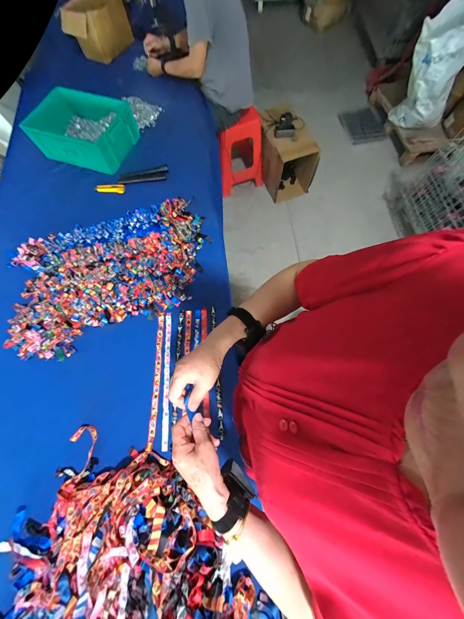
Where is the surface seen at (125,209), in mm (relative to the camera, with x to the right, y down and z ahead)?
(-475, -450, 967)

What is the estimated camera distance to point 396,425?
16.3cm

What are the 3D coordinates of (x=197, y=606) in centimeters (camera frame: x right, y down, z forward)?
(-8.5, 72.6, 52.8)

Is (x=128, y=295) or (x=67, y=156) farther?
(x=67, y=156)

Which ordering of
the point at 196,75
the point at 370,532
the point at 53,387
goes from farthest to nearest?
the point at 196,75
the point at 53,387
the point at 370,532

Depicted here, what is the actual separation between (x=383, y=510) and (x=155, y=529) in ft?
2.190

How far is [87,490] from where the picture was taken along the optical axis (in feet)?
2.038

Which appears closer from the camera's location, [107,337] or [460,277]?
[460,277]

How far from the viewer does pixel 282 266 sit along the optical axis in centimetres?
170.2

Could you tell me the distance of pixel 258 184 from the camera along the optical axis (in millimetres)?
1880

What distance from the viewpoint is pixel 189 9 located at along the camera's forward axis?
98.3 centimetres

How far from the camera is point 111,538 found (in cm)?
56.4

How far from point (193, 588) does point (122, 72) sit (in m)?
2.334

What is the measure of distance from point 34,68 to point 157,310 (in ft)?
5.773

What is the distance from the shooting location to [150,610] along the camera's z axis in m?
0.527

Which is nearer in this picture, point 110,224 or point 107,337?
point 107,337

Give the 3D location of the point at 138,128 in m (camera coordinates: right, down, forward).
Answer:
(-0.486, -0.938, 1.119)

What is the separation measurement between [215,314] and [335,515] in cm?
67.2

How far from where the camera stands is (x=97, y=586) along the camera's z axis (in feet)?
1.775

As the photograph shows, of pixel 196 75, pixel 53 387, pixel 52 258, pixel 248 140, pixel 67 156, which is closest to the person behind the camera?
pixel 53 387

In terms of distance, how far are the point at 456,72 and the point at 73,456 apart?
122.53 inches

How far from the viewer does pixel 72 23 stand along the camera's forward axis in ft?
3.826

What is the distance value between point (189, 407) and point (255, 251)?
57.95 inches
